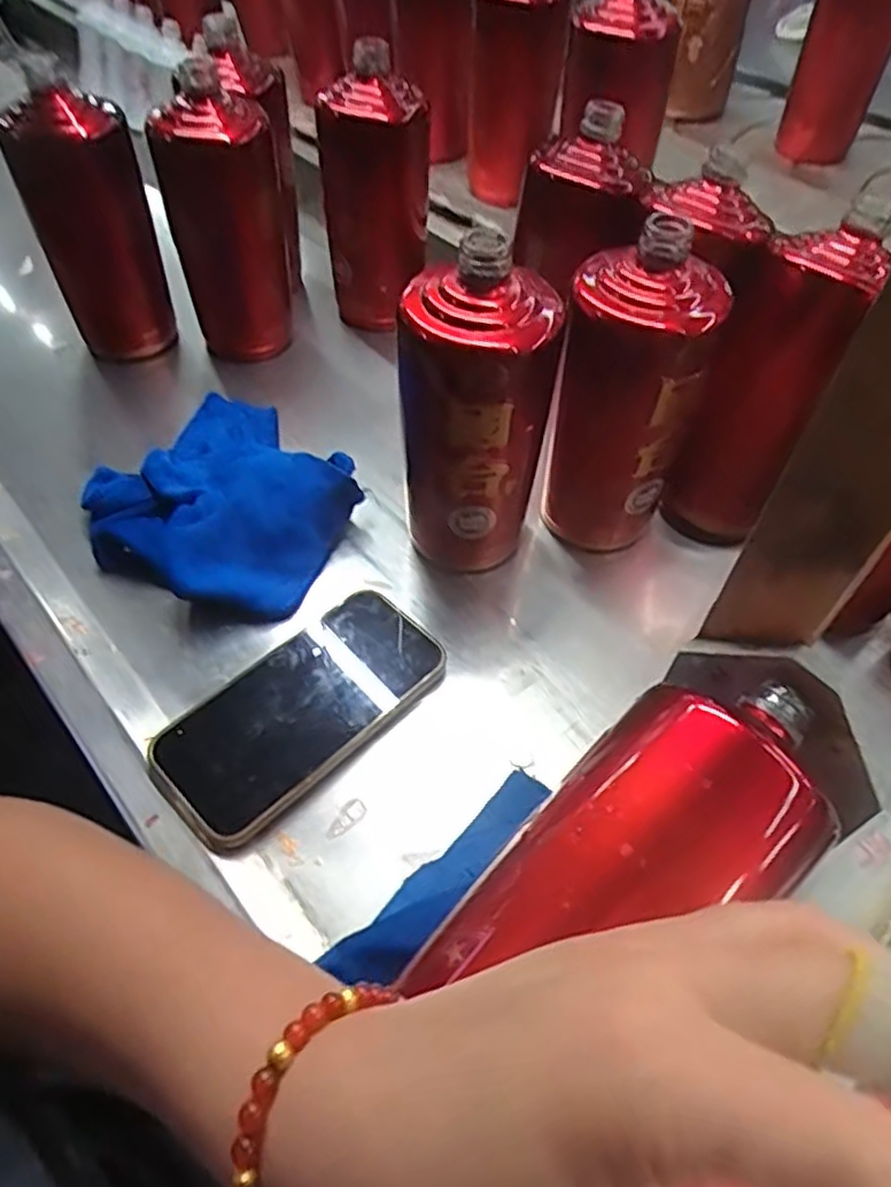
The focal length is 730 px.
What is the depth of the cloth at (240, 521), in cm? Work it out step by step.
Edges: (95, 470), (333, 554)
Real size across the view ≈ 16.9 cm
Apparent size = √((333 - 95)² + (554 - 470)²) = 252 px
Distance from the camera = focal length × real size / apparent size = 730 × 16.9 / 252 = 49.0 cm
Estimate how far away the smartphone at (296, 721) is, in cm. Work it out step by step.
Edges: (177, 812), (415, 621)
Real size across the view ≈ 16.9 cm
Apparent size = √((415 - 177)² + (812 - 621)²) = 305 px
Distance from the camera = focal length × real size / apparent size = 730 × 16.9 / 305 = 40.4 cm
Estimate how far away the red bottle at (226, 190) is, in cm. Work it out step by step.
Edges: (191, 54), (272, 358)
Real size across the view ≈ 23.7 cm
Apparent size = √((272 - 191)² + (358 - 54)²) = 315 px
Distance from the camera = focal length × real size / apparent size = 730 × 23.7 / 315 = 54.9 cm
